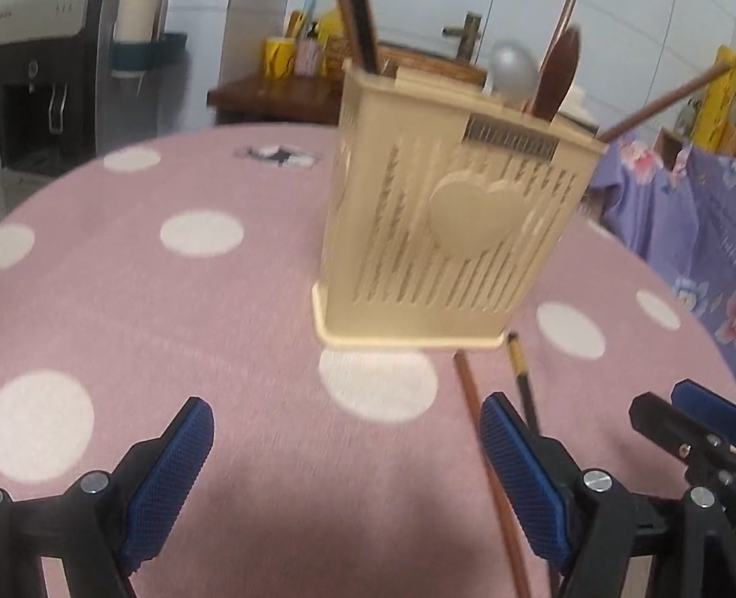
Q: Please tell me the depth of point (358, 536) as seen from the camera.
A: 3.6 inches B: 6.1 inches C: 10.3 inches D: 2.2 inches
A: B
Q: Length of the straight line joining point (367, 16) and point (105, 176)?
A: 1.8 inches B: 13.7 inches C: 3.6 inches D: 7.0 inches
A: B
Q: Distance of point (276, 429) from the lens?
A: 35.4 inches B: 16.3 inches C: 3.4 inches D: 7.5 inches
A: D
Q: If I drew a straight line from point (276, 429) to point (358, 536), how long would it be?
A: 7.9 inches B: 3.8 inches C: 5.5 inches D: 2.6 inches
A: D
Q: What's the z-distance of point (105, 176) from the camera?
A: 27.9 inches B: 6.8 inches C: 56.5 inches D: 13.8 inches
A: D
Q: Which is the far one, point (406, 362) or point (301, 170)?
A: point (406, 362) B: point (301, 170)
A: B
Q: Camera distance of point (367, 16)?
A: 5.5 inches B: 7.9 inches
A: A
